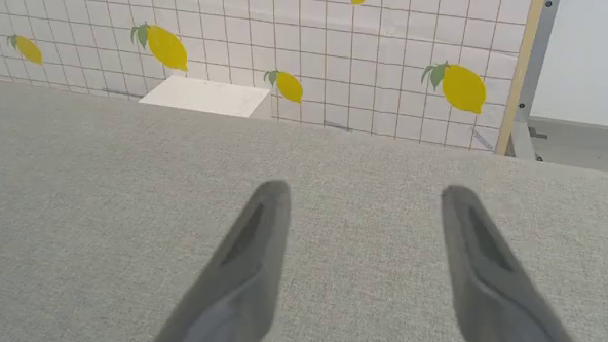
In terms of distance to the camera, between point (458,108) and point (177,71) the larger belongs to point (177,71).
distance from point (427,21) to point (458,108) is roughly 0.176 m
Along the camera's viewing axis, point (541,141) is 1.098 m out.
